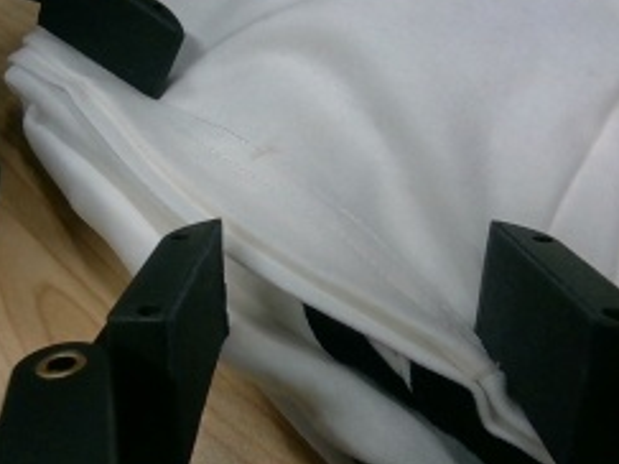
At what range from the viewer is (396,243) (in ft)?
0.325

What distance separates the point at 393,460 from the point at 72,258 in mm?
100

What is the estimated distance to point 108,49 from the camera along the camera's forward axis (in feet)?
0.498

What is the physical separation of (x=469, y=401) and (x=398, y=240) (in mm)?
32

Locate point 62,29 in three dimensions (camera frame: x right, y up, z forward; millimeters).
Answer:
(-69, 56, 151)

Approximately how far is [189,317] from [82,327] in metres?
0.070

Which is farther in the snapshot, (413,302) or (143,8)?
(143,8)

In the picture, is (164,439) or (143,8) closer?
(164,439)

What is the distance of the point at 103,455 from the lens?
48 millimetres

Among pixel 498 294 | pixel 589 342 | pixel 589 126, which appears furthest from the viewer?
pixel 589 126

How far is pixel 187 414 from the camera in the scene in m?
0.070

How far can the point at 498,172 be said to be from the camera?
100 mm

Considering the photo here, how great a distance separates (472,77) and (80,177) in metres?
0.091

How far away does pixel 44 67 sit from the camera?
0.148 m

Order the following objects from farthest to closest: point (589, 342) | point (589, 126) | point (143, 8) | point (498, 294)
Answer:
point (143, 8)
point (589, 126)
point (498, 294)
point (589, 342)

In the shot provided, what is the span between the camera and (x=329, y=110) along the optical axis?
12.5cm

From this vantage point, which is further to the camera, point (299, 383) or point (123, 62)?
point (123, 62)

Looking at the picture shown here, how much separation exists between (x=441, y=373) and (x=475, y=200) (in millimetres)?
35

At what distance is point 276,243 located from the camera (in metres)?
0.095

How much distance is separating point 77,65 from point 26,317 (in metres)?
0.069

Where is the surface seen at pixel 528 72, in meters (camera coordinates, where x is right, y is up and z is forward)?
(0.048, 0.035, 0.121)

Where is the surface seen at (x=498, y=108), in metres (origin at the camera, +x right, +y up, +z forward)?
(0.040, 0.026, 0.118)

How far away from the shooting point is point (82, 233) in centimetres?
14.6
